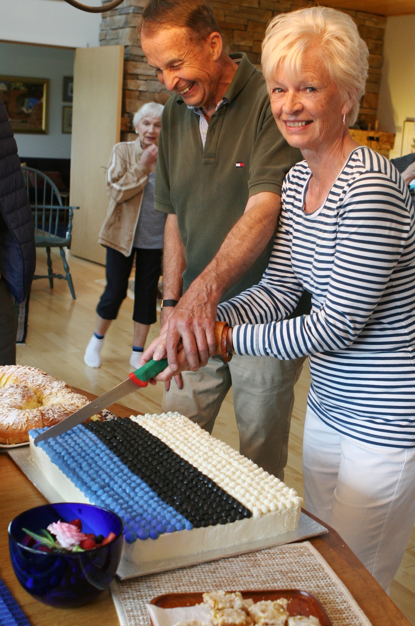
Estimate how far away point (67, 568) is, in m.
0.693
